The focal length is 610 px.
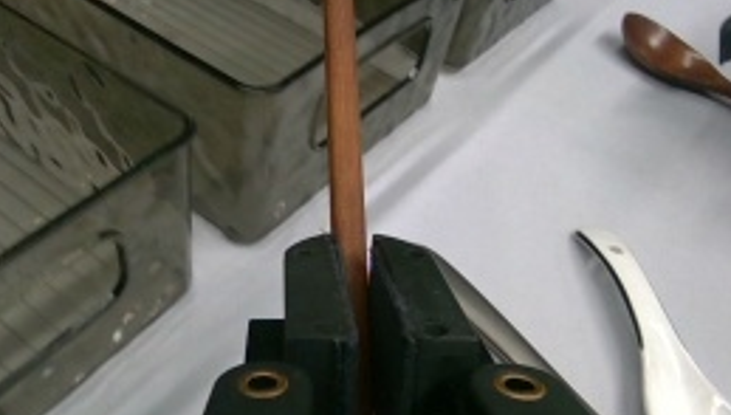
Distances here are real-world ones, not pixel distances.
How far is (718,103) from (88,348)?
38.3 centimetres

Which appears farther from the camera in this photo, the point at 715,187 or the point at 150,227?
the point at 715,187

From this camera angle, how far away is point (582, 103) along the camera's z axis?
371 mm

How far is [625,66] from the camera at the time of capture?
1.341 feet

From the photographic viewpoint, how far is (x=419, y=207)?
0.282 meters

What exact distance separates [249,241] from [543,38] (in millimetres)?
265

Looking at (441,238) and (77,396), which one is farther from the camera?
(441,238)

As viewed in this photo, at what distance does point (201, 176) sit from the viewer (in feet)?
0.760

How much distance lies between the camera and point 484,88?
36.1 centimetres

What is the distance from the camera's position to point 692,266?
290 millimetres

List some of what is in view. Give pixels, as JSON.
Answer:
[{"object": "slim reddish-brown wooden chopstick", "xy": [342, 94]}]

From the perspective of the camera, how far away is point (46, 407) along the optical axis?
0.178m

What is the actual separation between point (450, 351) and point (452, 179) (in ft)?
0.752

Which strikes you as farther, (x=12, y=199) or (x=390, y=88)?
(x=390, y=88)

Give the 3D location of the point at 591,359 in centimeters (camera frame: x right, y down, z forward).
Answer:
(8.6, 5.9, 24.1)

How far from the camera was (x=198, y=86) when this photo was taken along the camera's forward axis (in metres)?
0.200

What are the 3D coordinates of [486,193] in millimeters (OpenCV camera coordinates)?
(56, -6, 298)
